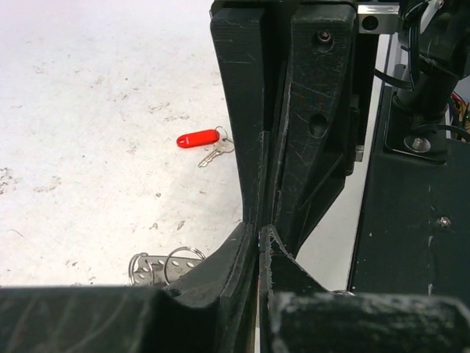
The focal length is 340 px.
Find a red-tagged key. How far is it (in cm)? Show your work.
Position in the image: (206, 137)
Edge pixels: (176, 142), (219, 135)
Apparent size = √((219 − 176)² + (142 − 135)²) = 44 px
Physical size ≈ 4.9 cm
Depth = focal length × physical size ÷ apparent size = 340 × 4.9 ÷ 44 = 37.9 cm
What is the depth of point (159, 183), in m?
0.343
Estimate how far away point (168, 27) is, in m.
0.567
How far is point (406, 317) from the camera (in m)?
0.031
